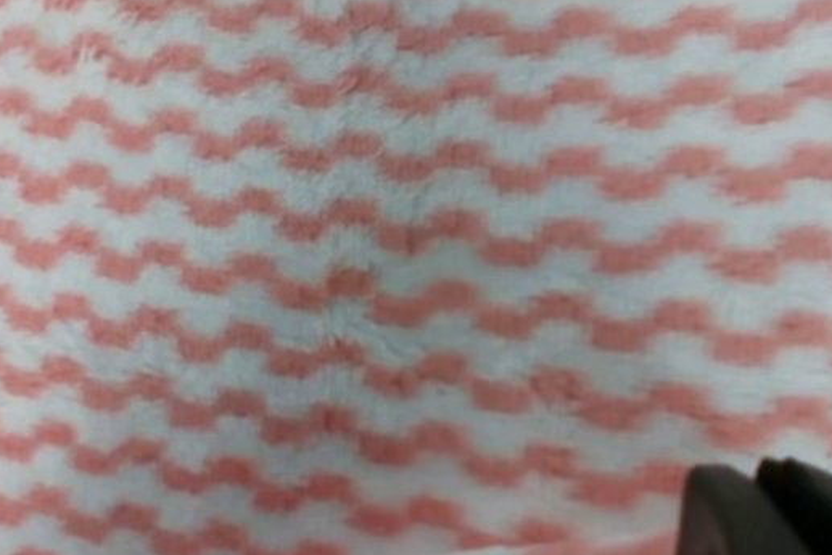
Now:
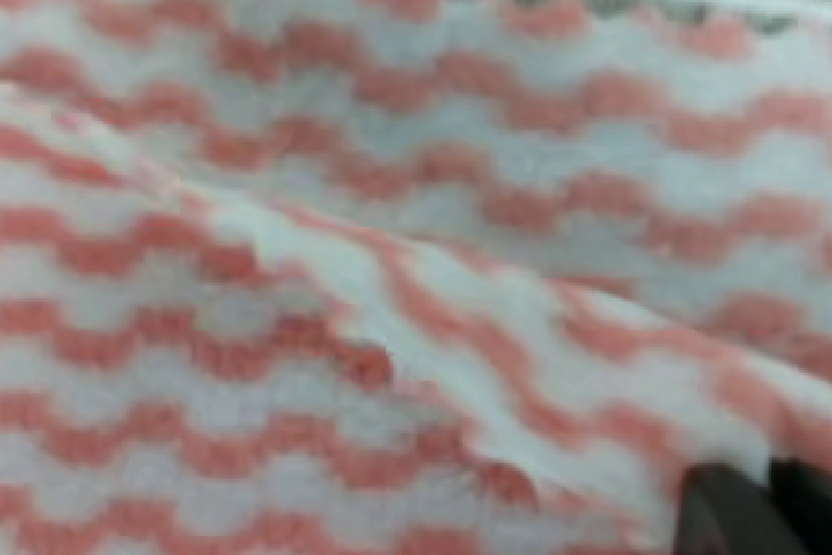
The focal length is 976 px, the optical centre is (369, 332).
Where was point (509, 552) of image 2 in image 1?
[533, 350]
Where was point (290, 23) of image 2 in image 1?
[349, 4]
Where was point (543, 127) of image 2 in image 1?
[531, 52]
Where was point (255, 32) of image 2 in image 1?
[325, 14]
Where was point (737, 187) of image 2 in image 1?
[669, 74]
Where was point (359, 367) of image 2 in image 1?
[415, 235]
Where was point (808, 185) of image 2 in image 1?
[718, 67]
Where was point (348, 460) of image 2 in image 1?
[412, 302]
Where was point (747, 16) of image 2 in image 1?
out of view
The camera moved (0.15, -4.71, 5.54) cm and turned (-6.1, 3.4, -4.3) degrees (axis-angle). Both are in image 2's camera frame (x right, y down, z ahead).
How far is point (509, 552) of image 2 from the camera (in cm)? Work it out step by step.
In image 1: (533, 350)
Lens distortion: small
Without the rotation = (533, 350) rotated by (6.1, -3.4, 4.3) degrees = (476, 256)
Parallax in y = 256 - 552 = -296 px
Pixels from centre = 256 - 332 = -76 px
Depth = (focal length · move down - pixels from centre · move ahead) / parallax = (976 · (-4.71) - (-76) · 5.54) / (-296) = (-4596.96 - (-421.04)) / (-296) = -4175.92 / (-296) = 14.1 cm
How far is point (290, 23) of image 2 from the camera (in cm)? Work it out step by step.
In image 1: (349, 4)
Lens distortion: small
Without the rotation = (349, 4) rotated by (6.1, -3.4, 4.3) degrees = (319, -120)
Parallax in y = -120 - 23 = -143 px
Pixels from centre = -120 - 332 = -452 px
Depth = (focal length · move down - pixels from centre · move ahead) / parallax = (976 · (-4.71) - (-452) · 5.54) / (-143) = (-4596.96 - (-2504.08)) / (-143) = -2092.88 / (-143) = 14.6 cm
